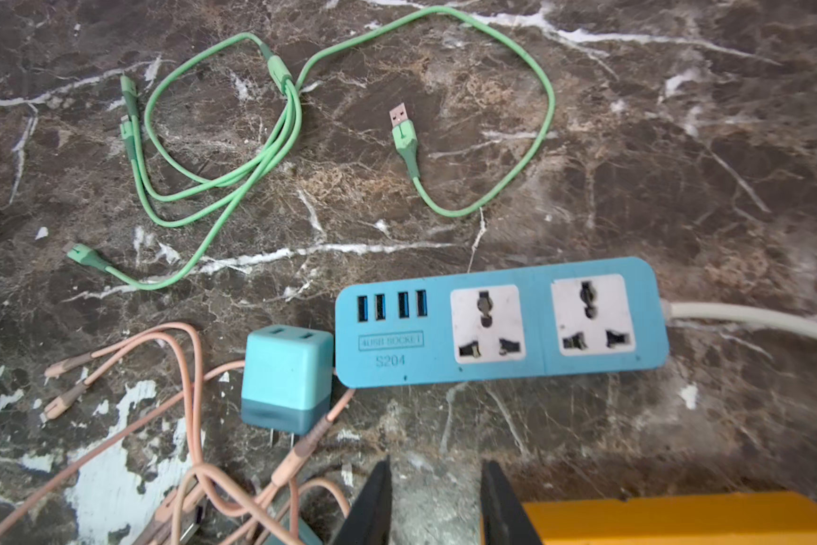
Prompt: Sideways adjustment for the teal charger block at pixel 285,390? Reply in plain English.
Response: I'd say 7.8 centimetres left.

Prompt: left or right to line up w/ the green USB plug at pixel 402,125? Reply in plain English.
Response: Left, as far as I can tell.

Prompt: Along the approach vector, what's the offset from the TCP to the green USB plug at pixel 402,125? Reply in plain English.
Response: Still 15.9 centimetres.

Prompt: What distance is the blue power strip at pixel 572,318 from the camera at? Reply in plain English.
Response: Roughly 15.1 centimetres.

Prompt: Forward distance along the approach axis, fingertips to the teal charger block at pixel 285,390? Reply in plain English.
Response: 5.5 centimetres.

Prompt: I need to center on the blue power strip. Shift left or right? Reply in plain English.
Response: Should be right.

